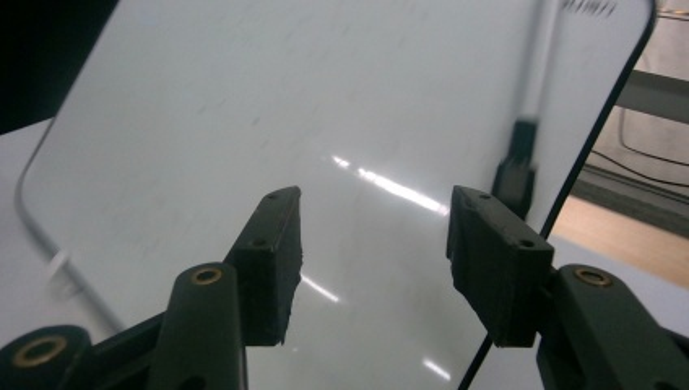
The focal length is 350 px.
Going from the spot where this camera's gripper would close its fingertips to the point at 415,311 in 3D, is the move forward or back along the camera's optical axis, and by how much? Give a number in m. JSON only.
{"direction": "forward", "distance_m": 0.048}

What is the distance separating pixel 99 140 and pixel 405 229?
267 millimetres

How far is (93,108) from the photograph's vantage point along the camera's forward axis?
0.306 metres

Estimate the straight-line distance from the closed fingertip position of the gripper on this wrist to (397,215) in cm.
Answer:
6.5

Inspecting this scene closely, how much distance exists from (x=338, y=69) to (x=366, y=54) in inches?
0.72

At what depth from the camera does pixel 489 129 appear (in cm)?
16.7

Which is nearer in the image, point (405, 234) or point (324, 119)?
point (405, 234)

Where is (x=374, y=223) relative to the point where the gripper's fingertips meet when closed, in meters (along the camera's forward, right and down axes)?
(0.066, 0.007, 0.008)

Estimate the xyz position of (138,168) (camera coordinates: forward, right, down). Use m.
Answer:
(0.260, -0.152, -0.020)

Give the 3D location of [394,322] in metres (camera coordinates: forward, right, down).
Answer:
(0.163, 0.023, 0.059)

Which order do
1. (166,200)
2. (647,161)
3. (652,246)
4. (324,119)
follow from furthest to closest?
(647,161), (652,246), (166,200), (324,119)

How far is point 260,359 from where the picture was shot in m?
0.183

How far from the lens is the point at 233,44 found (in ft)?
0.829

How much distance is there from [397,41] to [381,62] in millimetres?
15

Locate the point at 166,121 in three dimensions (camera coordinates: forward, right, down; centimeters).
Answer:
(26.1, -13.2, -5.5)

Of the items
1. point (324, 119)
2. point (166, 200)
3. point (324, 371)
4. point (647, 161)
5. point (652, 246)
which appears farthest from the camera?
point (647, 161)

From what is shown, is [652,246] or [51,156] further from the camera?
[652,246]

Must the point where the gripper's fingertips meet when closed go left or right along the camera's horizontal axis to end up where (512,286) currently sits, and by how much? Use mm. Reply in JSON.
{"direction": "right", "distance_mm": 26}

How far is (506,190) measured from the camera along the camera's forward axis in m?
0.158

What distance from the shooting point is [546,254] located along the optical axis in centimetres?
7.1

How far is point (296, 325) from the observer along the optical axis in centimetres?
18.0

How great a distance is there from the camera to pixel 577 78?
15.7 centimetres

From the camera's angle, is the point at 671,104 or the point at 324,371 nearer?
the point at 324,371

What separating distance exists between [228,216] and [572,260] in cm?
29.2

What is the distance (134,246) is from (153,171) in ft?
0.177

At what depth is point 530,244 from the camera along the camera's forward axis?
7.4cm

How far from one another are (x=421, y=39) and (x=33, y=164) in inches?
14.13
